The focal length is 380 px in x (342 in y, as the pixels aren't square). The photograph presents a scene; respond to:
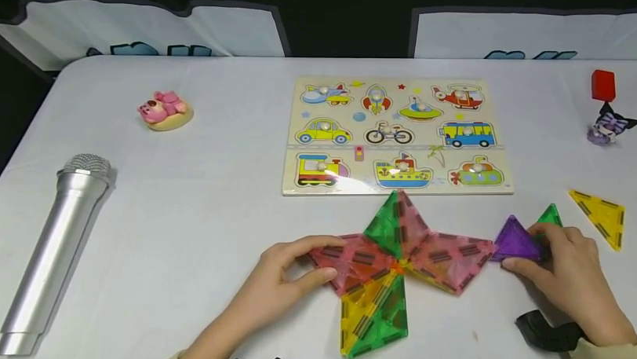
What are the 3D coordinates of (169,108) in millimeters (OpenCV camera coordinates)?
(-192, -105, 544)

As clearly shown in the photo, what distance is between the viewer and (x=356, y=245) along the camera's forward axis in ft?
1.371

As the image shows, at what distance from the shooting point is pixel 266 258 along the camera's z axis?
0.384 metres

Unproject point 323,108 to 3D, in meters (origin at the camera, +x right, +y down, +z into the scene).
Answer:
(0.008, -0.115, 0.555)

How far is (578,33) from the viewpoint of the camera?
530 millimetres

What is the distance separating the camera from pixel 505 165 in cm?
47.6

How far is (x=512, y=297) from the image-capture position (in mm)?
392

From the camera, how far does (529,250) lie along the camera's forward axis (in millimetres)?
399

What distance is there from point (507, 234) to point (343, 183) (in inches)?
8.26

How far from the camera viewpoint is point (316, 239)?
1.290ft

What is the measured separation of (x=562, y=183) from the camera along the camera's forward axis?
17.95 inches

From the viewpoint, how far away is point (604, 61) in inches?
22.34

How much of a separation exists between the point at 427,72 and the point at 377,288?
39.1cm

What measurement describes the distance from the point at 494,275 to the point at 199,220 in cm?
35.2

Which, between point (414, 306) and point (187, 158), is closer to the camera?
point (414, 306)

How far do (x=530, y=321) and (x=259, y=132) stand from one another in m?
0.416

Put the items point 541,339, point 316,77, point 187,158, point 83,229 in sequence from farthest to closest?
1. point 316,77
2. point 187,158
3. point 83,229
4. point 541,339

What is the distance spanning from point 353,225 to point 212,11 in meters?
0.386

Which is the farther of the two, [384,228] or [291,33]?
[291,33]

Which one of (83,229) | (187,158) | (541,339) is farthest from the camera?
(187,158)

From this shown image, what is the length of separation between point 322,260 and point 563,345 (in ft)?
0.832

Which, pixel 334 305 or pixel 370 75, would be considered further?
pixel 370 75

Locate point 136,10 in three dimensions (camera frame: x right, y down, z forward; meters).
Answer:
(-0.242, -0.255, 0.561)
